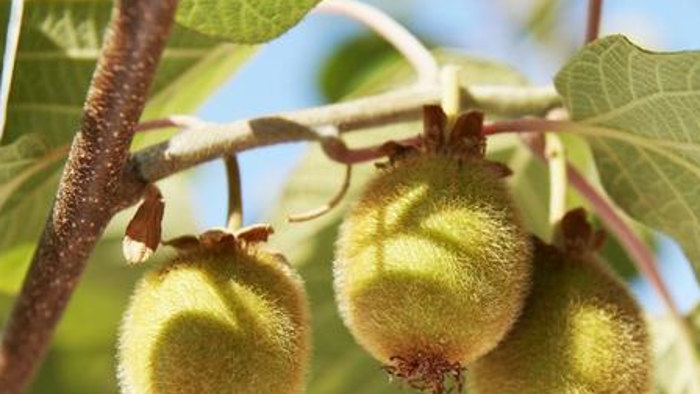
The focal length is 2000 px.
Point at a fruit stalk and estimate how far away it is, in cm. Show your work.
Position in the image: (233, 193)
Opposite edges: (230, 154), (236, 229)
Apparent span = sqrt((236 - 230)^2 + (229 - 154)^2) = 75 px
Actual span: about 1.8 cm
Depth = focal length * actual span / apparent span = 2000 * 1.8 / 75 = 48.0 cm
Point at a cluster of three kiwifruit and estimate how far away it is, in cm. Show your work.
Position in the image: (405, 315)
Opposite edges: (119, 343), (639, 310)
Apparent span = sqrt((639 - 119)^2 + (343 - 310)^2) = 521 px
Actual span: about 11.6 cm
Depth = focal length * actual span / apparent span = 2000 * 11.6 / 521 = 44.5 cm
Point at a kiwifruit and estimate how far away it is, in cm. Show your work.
Position in the image: (432, 257)
Opposite edges: (416, 385), (460, 116)
Apparent span = sqrt((460 - 416)^2 + (385 - 116)^2) = 273 px
Actual span: about 6.0 cm
Depth = focal length * actual span / apparent span = 2000 * 6.0 / 273 = 44.0 cm
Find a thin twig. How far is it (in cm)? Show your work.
Position in the image: (324, 124)
Opposite edges: (130, 161), (552, 89)
Apparent span = sqrt((552 - 130)^2 + (161 - 89)^2) = 428 px
Actual span: about 9.9 cm
Depth = focal length * actual span / apparent span = 2000 * 9.9 / 428 = 46.3 cm
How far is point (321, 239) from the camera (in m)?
0.625
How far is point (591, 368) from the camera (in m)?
0.459
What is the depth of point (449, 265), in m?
0.435
